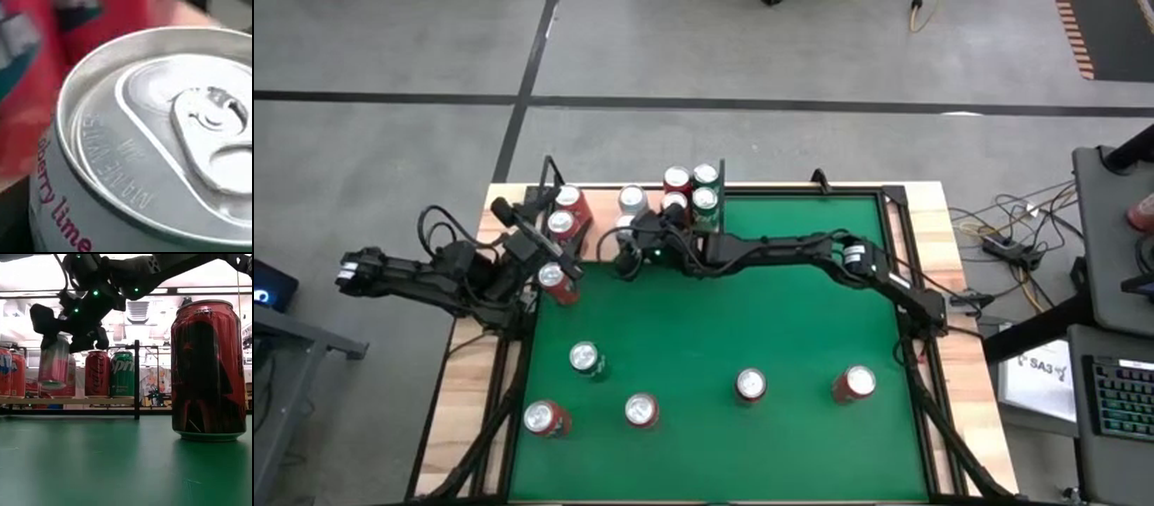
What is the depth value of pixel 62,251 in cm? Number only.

7.7

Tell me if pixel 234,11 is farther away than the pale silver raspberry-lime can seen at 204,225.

yes

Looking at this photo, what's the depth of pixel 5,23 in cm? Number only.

19.1

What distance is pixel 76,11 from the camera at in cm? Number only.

22.5

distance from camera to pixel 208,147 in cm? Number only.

7.8

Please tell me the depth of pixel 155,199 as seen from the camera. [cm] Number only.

7.2

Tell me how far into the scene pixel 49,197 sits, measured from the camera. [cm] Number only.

8.0

